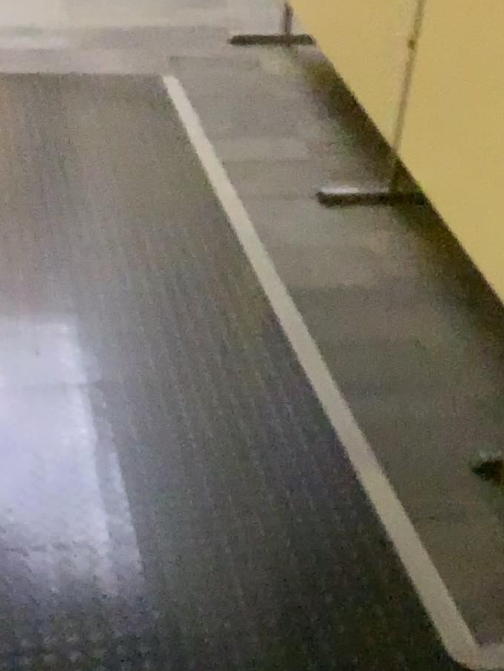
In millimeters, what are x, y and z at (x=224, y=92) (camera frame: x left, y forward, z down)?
(90, 4048, -796)

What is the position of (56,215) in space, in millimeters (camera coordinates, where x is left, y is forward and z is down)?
(488, 3053, -298)

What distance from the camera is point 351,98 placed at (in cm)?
390

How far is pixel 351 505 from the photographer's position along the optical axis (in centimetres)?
209

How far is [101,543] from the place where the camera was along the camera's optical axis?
195 cm

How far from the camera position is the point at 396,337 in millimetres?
2887

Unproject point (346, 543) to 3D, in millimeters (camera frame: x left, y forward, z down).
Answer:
(-160, 1995, 353)

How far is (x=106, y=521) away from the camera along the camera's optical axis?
200 centimetres

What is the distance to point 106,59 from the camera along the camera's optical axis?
415 cm

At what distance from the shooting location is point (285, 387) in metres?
2.42

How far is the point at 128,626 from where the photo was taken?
1789 millimetres

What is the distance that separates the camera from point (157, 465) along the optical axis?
2.15m

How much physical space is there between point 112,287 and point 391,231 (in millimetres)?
954
